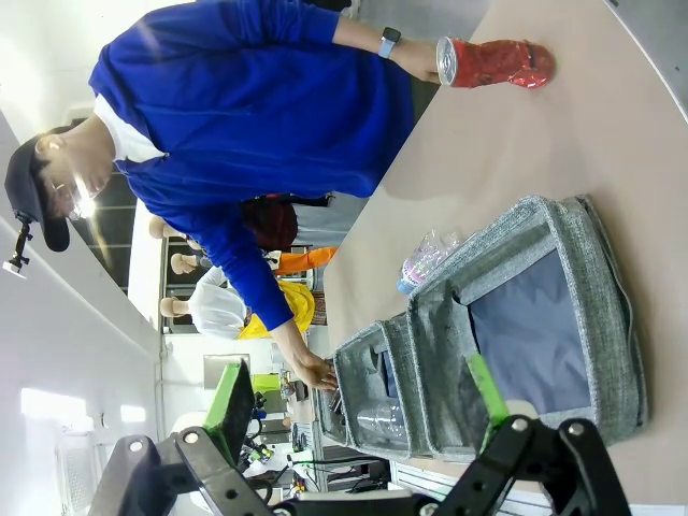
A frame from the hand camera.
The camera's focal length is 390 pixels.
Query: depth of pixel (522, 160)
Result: 40.3 centimeters
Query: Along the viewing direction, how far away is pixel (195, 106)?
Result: 57.8 centimeters
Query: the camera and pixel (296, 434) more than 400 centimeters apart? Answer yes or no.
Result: no
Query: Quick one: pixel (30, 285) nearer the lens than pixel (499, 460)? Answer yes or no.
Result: no
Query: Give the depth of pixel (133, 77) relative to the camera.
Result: 53.3 centimeters
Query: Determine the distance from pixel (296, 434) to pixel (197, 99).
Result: 256.6 centimeters
